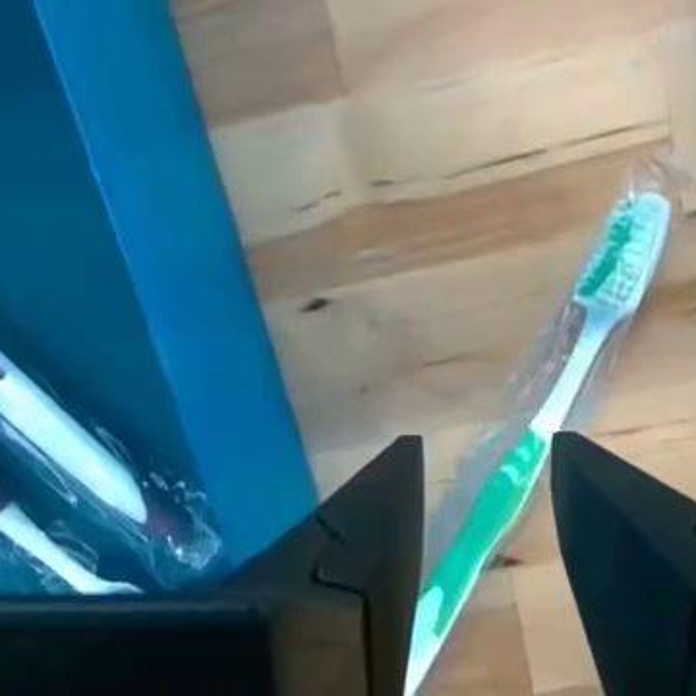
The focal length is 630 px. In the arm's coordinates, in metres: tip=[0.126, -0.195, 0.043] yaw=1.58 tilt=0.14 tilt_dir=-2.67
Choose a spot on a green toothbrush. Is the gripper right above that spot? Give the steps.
Green toothbrush: pixel (551, 418)
Where the gripper would land: (492, 370)
Offset right in the picture: about 0.016 m
Offset up in the picture: about -0.012 m
Picture right, in the arm's axes = (cos(yaw), sin(yaw)) = (cos(1.58), sin(1.58)) = (-0.009, 1.000)
Picture up, in the arm's axes = (-sin(yaw), cos(yaw)) = (-1.000, -0.009)
Move = offset right * picture right + offset up * picture up = 0.016 * (-0.009, 1.000) + (-0.012) * (-1.000, -0.009) = (0.012, 0.016) m
New position = tip + move = (0.126, -0.195) + (0.012, 0.016) = (0.138, -0.179) m
Length of the move = sqrt(0.012^2 + 0.016^2) = 0.02000 m
Lined up (within 0.02 m)? 0.02000 >= 0.02, so no
